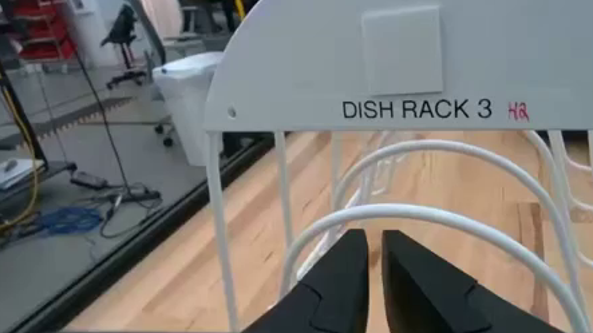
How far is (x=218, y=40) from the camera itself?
2.73 meters

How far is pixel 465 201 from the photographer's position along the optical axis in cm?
42.9

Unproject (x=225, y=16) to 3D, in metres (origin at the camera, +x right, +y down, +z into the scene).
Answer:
(-0.432, -0.929, 2.759)

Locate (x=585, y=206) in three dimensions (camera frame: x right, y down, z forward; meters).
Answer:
(0.265, 0.037, 0.371)

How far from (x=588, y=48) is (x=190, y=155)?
2.71m

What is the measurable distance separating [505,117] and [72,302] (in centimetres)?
38.8

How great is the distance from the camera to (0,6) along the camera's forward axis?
2311 millimetres

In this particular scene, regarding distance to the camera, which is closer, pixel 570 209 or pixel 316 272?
pixel 316 272

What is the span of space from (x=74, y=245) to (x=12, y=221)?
54.7 cm

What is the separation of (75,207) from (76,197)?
14.5 cm

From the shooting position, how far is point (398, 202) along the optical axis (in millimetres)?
449

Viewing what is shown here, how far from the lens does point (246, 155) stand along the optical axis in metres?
0.61

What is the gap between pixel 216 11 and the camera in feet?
9.26

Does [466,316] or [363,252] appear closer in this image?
[466,316]

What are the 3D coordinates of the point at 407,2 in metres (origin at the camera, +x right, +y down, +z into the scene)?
(0.027, -0.040, 0.104)

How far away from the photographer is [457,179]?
472mm

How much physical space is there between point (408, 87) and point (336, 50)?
0.02 m

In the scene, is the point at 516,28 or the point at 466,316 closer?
the point at 466,316

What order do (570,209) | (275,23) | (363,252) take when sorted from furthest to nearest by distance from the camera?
(570,209) > (275,23) > (363,252)

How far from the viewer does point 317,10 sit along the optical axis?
0.375ft

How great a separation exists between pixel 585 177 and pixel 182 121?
2.36 metres

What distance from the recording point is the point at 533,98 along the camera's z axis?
3.93 inches

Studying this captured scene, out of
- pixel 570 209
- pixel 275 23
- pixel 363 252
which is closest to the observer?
pixel 363 252
